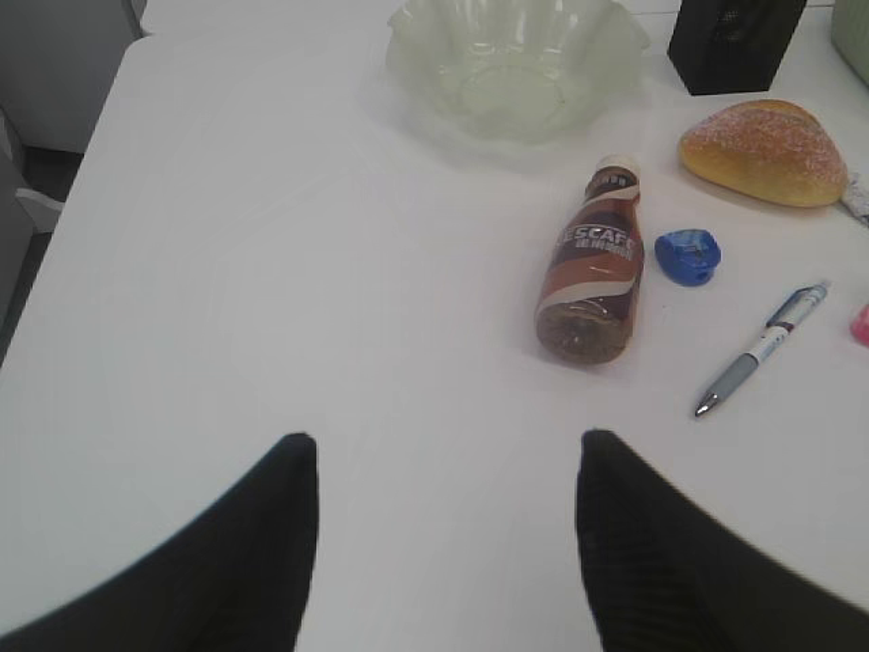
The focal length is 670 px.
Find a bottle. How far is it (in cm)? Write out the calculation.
Position in the image: (591, 265)
Endpoints: (554, 251), (642, 273)
Span in pixels = sqrt((642 - 554)**2 + (273 - 251)**2) = 91 px
Real span ~ 5.4 cm
Distance from the camera = focal length * real span / span in pixels = 670 * 5.4 / 91 = 39.8 cm
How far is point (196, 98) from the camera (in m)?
0.605
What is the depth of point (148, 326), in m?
0.444
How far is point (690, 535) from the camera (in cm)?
8.4
